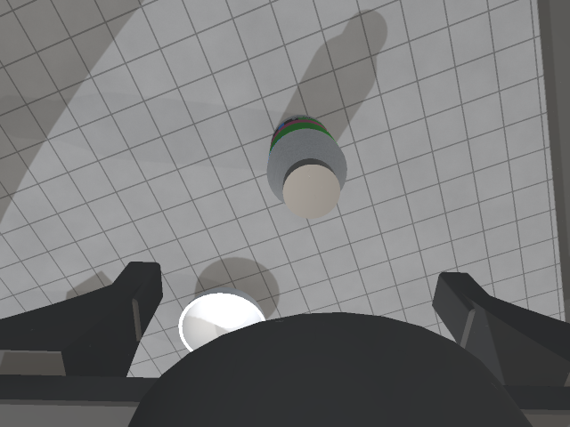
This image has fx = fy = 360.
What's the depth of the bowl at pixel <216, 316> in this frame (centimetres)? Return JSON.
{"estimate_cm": 36.7}

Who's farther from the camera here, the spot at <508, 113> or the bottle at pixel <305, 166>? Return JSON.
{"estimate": "spot at <508, 113>"}

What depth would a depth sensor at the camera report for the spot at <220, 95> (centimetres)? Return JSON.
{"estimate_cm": 29.1}

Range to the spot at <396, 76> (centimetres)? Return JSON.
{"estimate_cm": 28.6}

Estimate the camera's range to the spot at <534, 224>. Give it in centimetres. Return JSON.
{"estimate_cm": 33.5}

